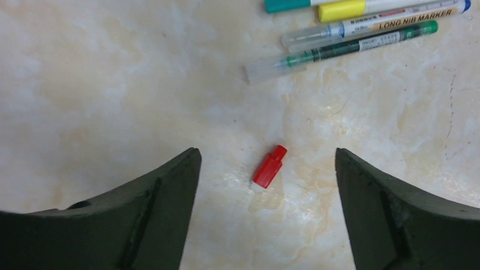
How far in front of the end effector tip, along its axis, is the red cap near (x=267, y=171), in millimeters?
21 millimeters
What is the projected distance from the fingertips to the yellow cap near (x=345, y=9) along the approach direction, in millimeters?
95 millimeters
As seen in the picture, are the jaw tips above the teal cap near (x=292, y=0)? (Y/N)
N
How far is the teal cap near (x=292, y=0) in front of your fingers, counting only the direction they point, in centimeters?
9.7 centimeters
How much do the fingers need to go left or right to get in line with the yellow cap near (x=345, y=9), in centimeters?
5.4 centimeters to the right
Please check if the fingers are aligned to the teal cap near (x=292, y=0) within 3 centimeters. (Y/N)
N
